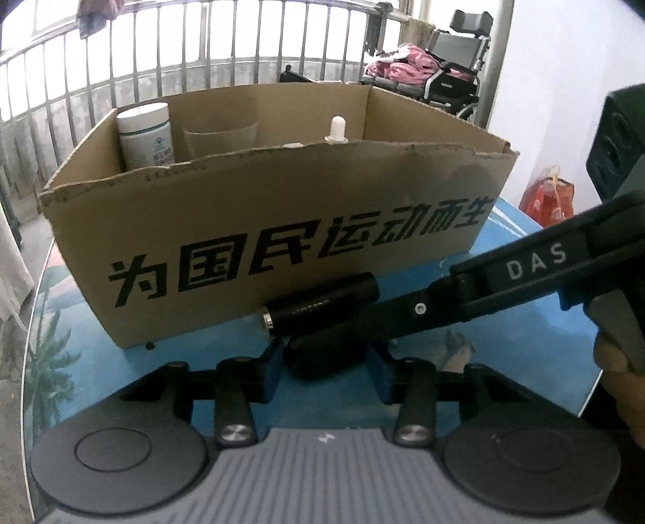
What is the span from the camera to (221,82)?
149.7cm

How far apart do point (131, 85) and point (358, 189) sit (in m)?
1.919

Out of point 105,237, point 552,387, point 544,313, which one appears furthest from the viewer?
point 544,313

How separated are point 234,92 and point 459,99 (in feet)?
4.662

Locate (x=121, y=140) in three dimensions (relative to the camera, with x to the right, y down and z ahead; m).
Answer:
(-0.199, -0.129, 0.217)

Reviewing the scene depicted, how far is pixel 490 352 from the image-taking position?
0.640 ft

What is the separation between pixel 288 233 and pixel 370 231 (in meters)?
0.057

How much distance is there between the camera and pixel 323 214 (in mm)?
160

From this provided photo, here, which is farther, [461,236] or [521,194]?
[521,194]

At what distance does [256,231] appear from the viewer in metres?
0.149

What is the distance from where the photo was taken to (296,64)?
1595mm

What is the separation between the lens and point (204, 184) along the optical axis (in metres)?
0.116

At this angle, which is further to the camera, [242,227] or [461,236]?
[461,236]

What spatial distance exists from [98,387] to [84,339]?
46 millimetres

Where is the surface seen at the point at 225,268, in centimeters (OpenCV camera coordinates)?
(-5.5, -0.3, 15.7)

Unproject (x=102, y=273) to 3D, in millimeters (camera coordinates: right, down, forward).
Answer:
(-113, 0, 119)

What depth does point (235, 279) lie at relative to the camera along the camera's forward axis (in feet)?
0.547

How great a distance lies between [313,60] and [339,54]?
0.656 feet

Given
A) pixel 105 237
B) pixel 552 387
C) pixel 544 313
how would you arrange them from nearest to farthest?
1. pixel 105 237
2. pixel 552 387
3. pixel 544 313

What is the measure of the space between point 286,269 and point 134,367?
4.71 inches

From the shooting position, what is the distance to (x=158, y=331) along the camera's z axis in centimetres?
16.7

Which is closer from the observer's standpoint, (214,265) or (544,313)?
(214,265)

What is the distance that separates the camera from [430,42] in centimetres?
139.3
